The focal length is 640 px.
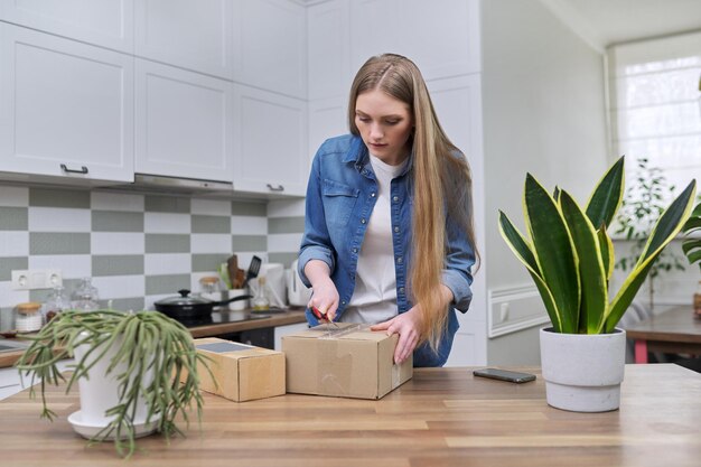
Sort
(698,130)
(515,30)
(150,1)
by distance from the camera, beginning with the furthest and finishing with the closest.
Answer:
(698,130) → (515,30) → (150,1)

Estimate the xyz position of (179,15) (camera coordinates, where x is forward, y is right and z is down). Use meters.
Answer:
(2.97, -0.79, -1.01)

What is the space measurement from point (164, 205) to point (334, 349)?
2228 mm

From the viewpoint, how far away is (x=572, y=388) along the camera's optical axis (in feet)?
3.58

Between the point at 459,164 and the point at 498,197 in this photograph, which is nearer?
the point at 459,164

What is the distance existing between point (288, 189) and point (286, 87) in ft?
1.85

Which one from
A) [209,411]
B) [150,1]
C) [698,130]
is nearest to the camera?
[209,411]

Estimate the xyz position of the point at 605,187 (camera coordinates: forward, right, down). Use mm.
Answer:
(1141, 454, -82)

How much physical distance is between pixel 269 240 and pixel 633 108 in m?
3.10

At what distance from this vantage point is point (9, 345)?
227 cm

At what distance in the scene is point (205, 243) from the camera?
3449 mm

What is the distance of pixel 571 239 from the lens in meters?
1.07

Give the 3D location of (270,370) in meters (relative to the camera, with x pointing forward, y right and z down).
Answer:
(1.21, -0.15, 0.26)

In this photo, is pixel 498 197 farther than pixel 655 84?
No

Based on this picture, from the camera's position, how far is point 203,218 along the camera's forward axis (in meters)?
3.44

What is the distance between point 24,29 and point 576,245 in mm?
2197

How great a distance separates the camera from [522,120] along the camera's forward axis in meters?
3.51

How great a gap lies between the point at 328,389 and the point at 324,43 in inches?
110

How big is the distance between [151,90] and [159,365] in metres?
2.17

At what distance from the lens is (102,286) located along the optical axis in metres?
2.94

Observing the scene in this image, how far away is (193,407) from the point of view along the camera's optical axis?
1.13 m

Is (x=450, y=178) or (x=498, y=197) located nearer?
(x=450, y=178)

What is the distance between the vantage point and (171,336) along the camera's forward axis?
3.04 ft
